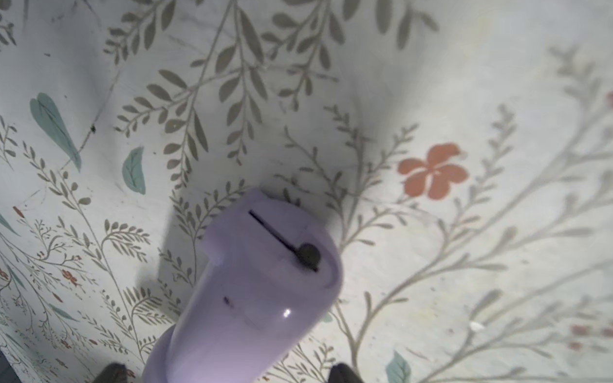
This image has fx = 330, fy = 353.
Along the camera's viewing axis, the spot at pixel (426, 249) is 10.2 cm out.
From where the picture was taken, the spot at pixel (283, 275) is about 8.3 cm away.
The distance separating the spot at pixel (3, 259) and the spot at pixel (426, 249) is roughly 28.7 cm.
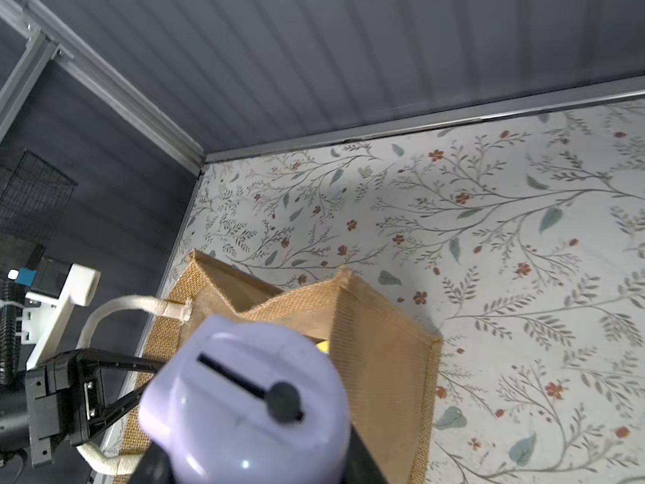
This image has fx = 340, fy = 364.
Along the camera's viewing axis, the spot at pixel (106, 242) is 64.2 cm out.
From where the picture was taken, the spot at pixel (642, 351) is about 35.8 cm away.
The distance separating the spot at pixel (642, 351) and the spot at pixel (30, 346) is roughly 53.2 cm.
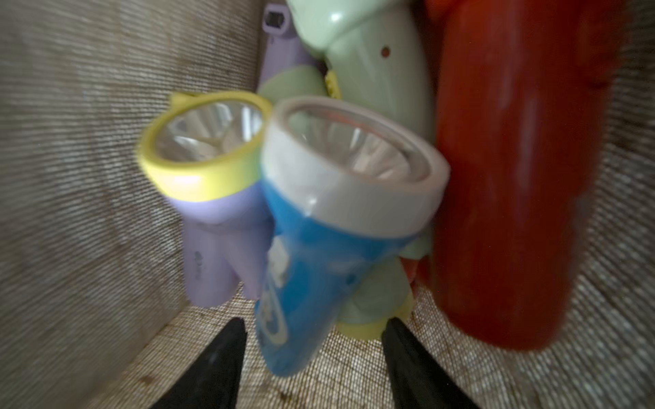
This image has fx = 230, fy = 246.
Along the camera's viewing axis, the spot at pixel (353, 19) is 7.3 cm out.
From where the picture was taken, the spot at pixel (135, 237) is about 11.3 cm away.
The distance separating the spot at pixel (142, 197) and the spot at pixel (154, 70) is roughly 5.5 cm.
